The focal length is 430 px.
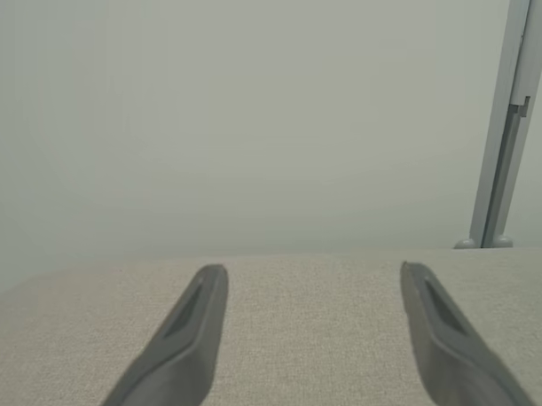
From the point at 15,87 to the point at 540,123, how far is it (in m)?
0.862

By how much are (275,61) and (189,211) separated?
11.54 inches

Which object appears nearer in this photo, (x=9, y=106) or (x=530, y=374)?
(x=530, y=374)

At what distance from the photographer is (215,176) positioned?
0.768 meters

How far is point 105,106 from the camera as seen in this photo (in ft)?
2.394

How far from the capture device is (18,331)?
414 millimetres

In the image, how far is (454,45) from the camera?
2.245 ft

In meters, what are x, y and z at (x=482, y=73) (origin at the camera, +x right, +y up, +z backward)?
(0.349, 0.216, -0.698)

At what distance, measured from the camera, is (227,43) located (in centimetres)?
69.6

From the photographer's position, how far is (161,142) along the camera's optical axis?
0.749 metres

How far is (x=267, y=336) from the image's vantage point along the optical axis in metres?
0.363

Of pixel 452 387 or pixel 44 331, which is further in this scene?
pixel 44 331

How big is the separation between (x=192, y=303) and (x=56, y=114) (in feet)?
2.400

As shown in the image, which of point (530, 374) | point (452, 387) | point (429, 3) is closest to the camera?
point (452, 387)

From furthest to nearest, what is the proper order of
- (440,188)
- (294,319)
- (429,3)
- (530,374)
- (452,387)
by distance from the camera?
(440,188) > (429,3) > (294,319) > (530,374) > (452,387)

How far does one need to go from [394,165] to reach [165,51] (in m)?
0.412

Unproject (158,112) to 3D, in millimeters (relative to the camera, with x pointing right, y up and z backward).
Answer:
(-176, 144, -732)

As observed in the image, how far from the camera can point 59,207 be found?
78.8 centimetres

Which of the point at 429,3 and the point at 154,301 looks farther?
the point at 429,3

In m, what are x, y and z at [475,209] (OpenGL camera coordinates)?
(0.387, -0.011, -0.783)

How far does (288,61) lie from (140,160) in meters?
0.292

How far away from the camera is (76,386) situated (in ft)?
1.088

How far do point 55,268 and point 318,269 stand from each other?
57.4 cm
